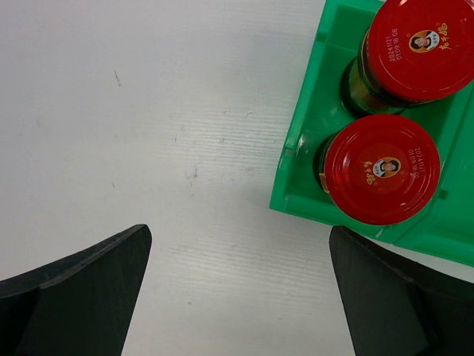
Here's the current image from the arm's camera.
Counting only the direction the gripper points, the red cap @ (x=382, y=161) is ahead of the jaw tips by 4.9 cm.
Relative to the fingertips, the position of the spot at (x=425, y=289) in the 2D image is lower.
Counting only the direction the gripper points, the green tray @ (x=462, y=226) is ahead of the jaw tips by 8.9 cm.
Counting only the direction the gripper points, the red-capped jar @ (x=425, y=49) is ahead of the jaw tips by 9.0 cm.
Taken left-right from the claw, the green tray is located 21.4 cm right.
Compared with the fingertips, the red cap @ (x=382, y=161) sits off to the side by 8.2 cm right.
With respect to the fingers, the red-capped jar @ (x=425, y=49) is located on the right.
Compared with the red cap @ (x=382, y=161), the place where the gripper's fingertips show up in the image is lower.
